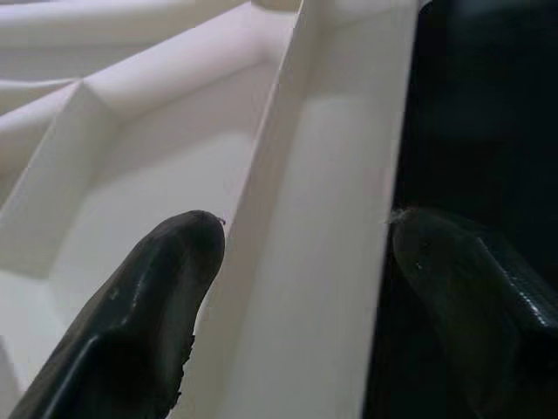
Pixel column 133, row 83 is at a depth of 206 mm.
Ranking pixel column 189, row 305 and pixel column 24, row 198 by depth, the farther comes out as pixel column 24, row 198.
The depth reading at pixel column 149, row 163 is 195 mm.
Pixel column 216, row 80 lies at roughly 201 mm from the camera.
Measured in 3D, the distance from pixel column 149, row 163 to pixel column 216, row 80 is 62 mm.
